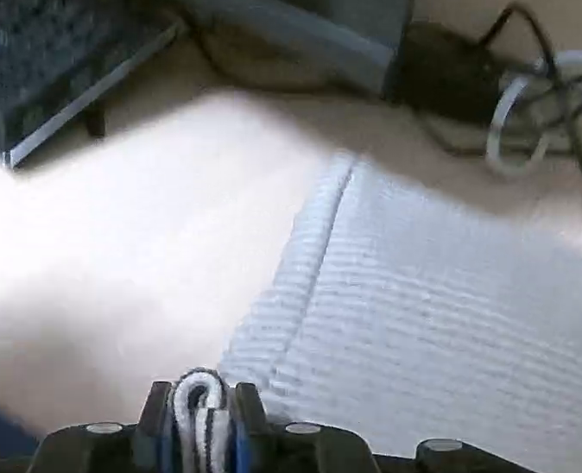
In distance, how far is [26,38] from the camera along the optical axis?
1.163ft

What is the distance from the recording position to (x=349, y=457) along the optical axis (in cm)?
8.8

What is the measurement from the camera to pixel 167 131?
1.242ft

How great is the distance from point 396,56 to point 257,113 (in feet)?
0.607

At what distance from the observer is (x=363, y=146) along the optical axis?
387 mm

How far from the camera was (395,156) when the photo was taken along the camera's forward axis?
0.383m

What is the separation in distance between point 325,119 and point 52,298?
212 mm

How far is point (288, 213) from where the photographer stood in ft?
1.087

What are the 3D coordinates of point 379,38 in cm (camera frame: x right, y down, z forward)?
(3.4, -7.2, 23.0)

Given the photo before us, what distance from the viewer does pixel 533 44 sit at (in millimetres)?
389

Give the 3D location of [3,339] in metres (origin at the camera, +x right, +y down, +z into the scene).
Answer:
(-0.119, 0.044, 0.249)

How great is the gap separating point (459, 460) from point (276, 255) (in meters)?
0.226

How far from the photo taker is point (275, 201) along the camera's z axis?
1.109 feet

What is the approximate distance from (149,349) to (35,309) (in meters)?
0.055

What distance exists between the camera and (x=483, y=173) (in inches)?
14.92

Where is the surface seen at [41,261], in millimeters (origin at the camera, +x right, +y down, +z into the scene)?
(-116, 12, 286)

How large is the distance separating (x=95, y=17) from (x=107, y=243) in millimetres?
159

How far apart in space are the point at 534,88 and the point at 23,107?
0.961 ft
